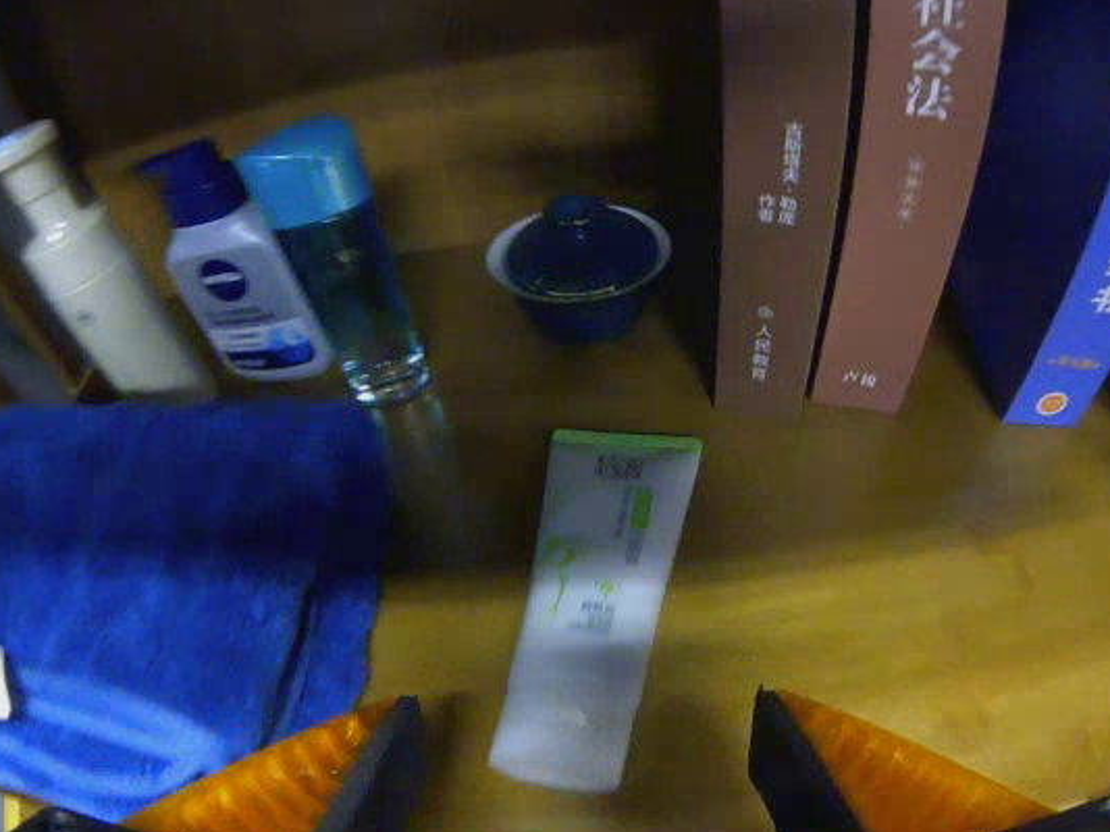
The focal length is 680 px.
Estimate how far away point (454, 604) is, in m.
0.221
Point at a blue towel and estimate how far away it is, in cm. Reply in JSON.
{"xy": [140, 591], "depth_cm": 15.7}
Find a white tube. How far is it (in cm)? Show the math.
Pixel: (597, 610)
Edges: (528, 595), (658, 620)
Apparent size = sqrt((658 - 528)**2 + (620 - 595)**2) = 132 px
Physical size ~ 4.4 cm
Depth = focal length * physical size / apparent size = 680 * 4.4 / 132 = 22.7 cm
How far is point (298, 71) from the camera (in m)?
0.269
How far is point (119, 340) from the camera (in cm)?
23.9
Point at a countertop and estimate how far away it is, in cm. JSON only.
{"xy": [992, 600], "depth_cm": 19.9}
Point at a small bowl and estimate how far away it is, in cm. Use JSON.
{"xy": [578, 265], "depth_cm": 26.2}
